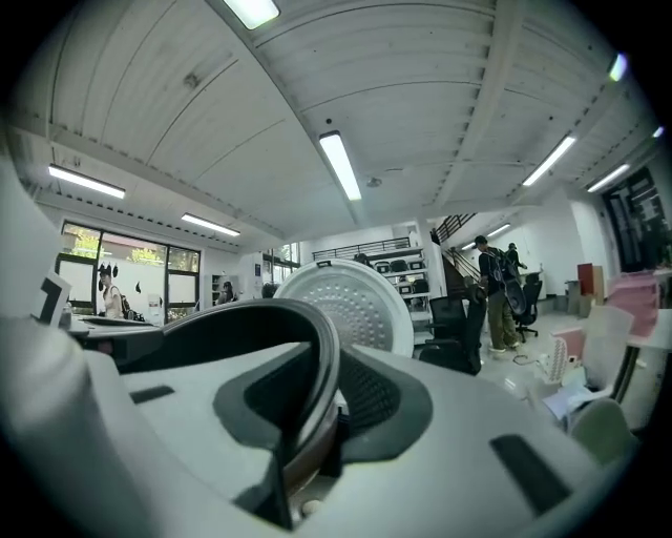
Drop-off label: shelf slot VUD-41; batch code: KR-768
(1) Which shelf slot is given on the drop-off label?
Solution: The shelf slot on the label is VUD-41.
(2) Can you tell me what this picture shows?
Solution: It is a fisheye view of a bright indoor workspace with a dark-rimmed, pot-like container and a round, light-coloured disc up close, and people, office chairs and shelves in the background.
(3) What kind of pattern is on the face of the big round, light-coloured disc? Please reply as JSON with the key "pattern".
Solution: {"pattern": "small dots or bumps"}
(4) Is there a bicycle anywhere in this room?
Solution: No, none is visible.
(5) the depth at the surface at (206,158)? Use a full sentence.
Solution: The image puts the surface at (206,158) at a depth of 144 centimeters.
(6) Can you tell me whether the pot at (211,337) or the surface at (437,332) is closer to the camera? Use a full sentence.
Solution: The nearer to the camera, of the pot at (211,337) and the surface at (437,332), is the pot at (211,337).
